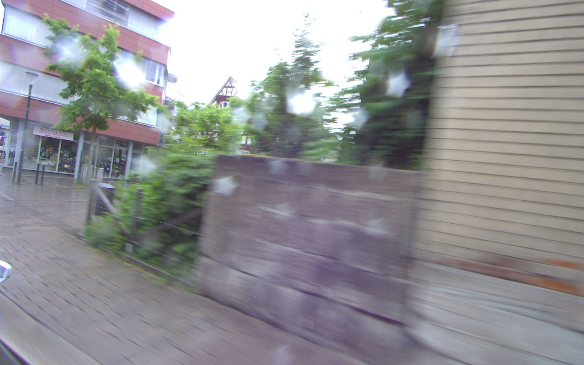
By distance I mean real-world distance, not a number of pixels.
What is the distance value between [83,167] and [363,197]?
1860cm

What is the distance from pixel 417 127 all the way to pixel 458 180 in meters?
0.88

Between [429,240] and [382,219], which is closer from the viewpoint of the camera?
[429,240]

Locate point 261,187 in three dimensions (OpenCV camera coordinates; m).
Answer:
(-0.34, -0.03, 3.23)

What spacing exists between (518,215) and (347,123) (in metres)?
2.25

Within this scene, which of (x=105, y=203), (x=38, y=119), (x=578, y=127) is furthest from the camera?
(x=38, y=119)

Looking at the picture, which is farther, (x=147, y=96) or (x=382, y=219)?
(x=147, y=96)

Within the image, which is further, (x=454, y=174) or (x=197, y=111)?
(x=197, y=111)

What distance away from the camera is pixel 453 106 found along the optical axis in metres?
2.31

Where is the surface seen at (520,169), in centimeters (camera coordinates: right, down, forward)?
(160, -15, 211)

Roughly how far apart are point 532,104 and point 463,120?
1.40ft

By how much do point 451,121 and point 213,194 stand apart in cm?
262

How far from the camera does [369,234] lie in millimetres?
2562

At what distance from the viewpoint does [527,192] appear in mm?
2080

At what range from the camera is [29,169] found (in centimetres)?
1863

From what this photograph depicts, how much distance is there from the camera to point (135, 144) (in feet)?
81.6

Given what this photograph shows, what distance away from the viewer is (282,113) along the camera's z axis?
19.3ft

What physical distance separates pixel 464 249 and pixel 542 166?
29.4 inches

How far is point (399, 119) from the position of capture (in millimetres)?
3069

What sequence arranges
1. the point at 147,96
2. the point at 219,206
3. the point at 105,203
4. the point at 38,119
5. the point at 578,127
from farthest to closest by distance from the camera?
the point at 38,119 → the point at 147,96 → the point at 105,203 → the point at 219,206 → the point at 578,127

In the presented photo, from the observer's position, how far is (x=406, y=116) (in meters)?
3.07

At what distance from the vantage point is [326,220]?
2820 millimetres

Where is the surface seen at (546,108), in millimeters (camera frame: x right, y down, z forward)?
(1733, -542, 2051)
